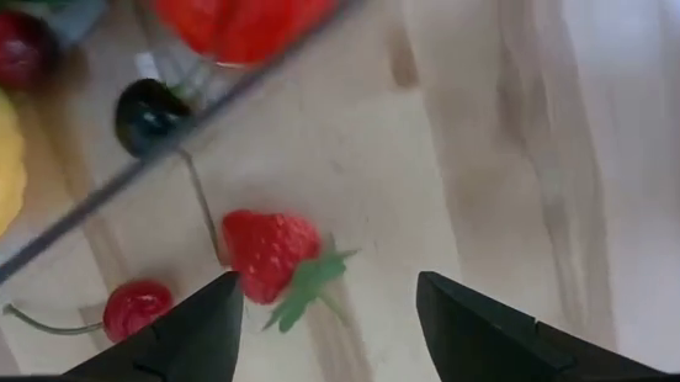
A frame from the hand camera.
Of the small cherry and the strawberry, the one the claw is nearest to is the strawberry.
